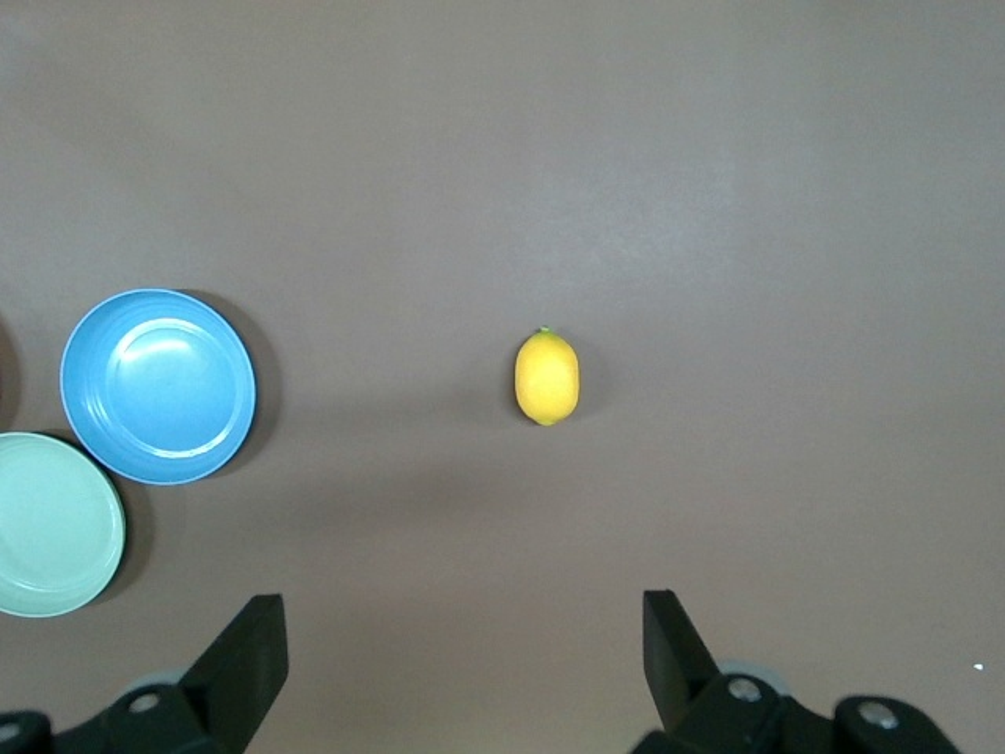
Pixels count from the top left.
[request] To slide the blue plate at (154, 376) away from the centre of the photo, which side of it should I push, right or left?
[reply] right
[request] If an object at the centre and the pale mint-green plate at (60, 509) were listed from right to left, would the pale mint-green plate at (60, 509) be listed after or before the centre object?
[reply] after
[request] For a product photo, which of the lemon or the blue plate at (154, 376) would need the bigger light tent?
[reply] the blue plate
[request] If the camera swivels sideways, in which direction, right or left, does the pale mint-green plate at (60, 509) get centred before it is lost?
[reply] left
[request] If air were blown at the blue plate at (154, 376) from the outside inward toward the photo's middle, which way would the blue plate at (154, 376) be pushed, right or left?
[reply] right
